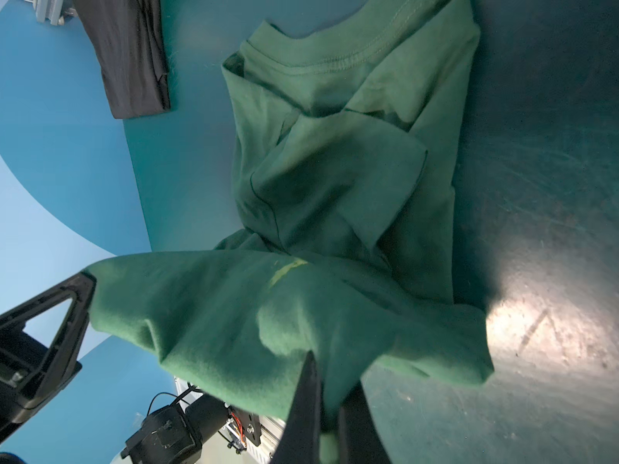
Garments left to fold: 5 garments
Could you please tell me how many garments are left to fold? There are 5 garments left to fold.
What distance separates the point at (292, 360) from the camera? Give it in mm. It's roughly 105 millimetres from the lens.
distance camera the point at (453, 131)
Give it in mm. 158 millimetres.
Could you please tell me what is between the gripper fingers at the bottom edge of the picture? Part of the shirt is between the gripper fingers.
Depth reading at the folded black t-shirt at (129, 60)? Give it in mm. The folded black t-shirt at (129, 60) sits about 416 millimetres away.
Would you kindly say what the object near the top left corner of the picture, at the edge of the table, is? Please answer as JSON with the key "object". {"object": "folded cloth"}
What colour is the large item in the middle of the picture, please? The large item in the middle is green.
